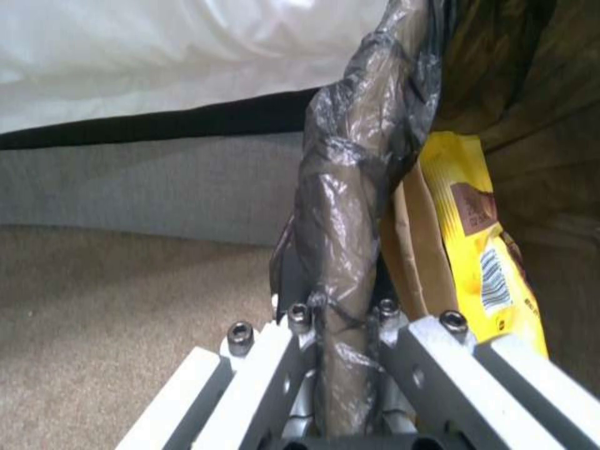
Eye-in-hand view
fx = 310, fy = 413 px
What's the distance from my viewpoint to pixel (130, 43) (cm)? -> 24 cm
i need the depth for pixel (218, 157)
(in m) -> 0.43 m
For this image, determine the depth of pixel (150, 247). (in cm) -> 50 cm
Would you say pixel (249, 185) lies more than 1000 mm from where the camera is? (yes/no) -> No
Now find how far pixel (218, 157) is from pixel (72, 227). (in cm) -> 27 cm
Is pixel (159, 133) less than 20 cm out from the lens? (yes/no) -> No
